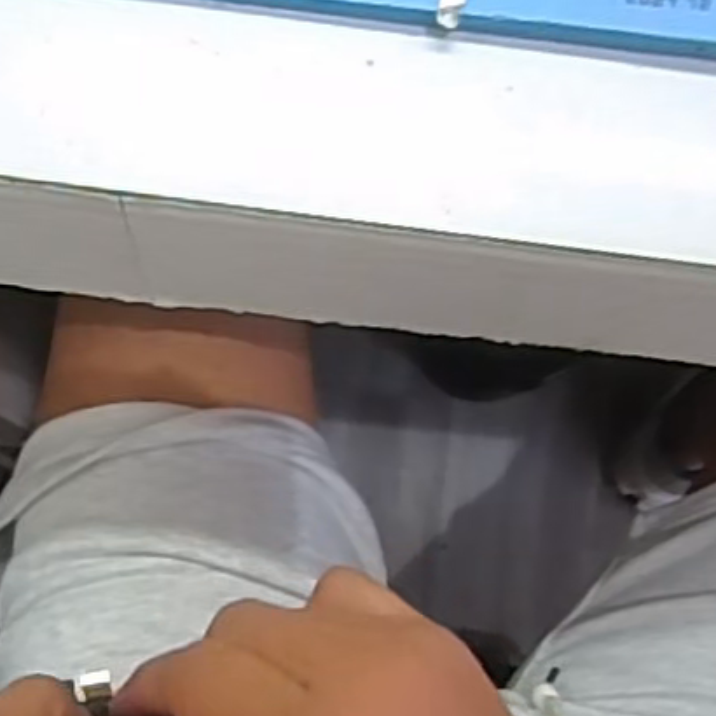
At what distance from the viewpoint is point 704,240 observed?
0.30 metres

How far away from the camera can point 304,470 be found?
47.9 centimetres

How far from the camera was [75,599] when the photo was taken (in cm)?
42.5

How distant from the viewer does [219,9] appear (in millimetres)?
297

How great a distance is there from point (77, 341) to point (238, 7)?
23.4 cm

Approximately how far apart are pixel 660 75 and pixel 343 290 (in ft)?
0.45

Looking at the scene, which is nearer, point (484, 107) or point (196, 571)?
point (484, 107)

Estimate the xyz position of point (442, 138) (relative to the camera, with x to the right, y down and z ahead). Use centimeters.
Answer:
(2.4, -5.9, 29.4)

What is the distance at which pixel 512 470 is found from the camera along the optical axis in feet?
3.56

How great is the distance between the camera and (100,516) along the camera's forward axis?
44.3cm

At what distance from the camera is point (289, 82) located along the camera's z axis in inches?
11.61

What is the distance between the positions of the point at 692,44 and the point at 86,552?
299 millimetres

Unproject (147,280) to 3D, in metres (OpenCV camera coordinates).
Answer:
(-0.075, -0.026, 0.384)

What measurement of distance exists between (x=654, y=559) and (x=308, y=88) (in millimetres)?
341

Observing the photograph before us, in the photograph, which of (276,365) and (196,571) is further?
(276,365)

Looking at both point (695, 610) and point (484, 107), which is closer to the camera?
point (484, 107)

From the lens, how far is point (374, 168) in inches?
11.51

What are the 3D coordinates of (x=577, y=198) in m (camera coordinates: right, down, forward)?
(0.062, -0.044, 0.296)

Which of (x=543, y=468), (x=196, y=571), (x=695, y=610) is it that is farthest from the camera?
(x=543, y=468)

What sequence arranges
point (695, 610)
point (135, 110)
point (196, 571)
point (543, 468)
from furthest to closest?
1. point (543, 468)
2. point (695, 610)
3. point (196, 571)
4. point (135, 110)

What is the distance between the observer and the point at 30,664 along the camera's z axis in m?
0.42

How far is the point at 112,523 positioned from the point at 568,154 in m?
0.25
